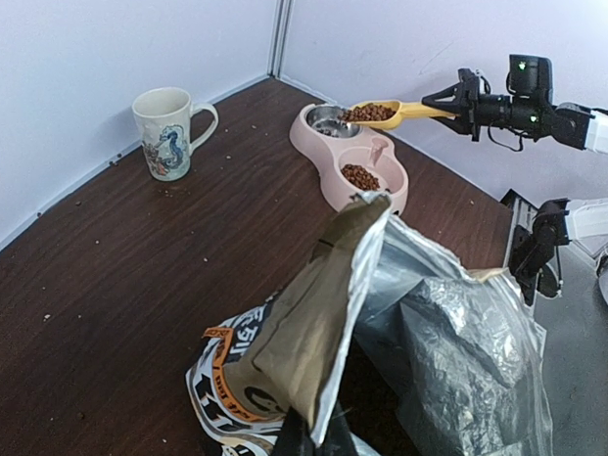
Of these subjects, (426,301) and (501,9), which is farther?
(501,9)

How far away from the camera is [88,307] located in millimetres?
374

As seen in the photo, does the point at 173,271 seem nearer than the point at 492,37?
Yes

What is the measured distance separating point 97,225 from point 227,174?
241 mm

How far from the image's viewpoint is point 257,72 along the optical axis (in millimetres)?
818

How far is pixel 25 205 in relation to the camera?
1.408ft

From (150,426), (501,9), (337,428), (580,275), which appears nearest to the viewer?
(337,428)

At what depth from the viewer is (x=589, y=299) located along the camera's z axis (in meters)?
0.53

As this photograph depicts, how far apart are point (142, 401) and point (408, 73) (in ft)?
2.60

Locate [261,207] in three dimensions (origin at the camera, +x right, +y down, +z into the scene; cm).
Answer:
(-6.8, -3.3, 53.2)

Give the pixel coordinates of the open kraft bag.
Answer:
(322, 299)

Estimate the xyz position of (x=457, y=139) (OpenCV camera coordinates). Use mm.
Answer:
(367, -215, 713)

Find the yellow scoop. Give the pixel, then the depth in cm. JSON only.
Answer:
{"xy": [371, 113], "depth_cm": 58.2}

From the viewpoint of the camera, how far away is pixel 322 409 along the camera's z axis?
0.229ft

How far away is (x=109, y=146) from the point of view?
1.787ft

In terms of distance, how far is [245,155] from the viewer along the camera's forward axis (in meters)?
0.61

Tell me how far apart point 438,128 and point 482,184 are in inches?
7.11

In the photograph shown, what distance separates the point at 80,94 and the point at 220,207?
0.32 m

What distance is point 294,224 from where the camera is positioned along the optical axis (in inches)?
20.48
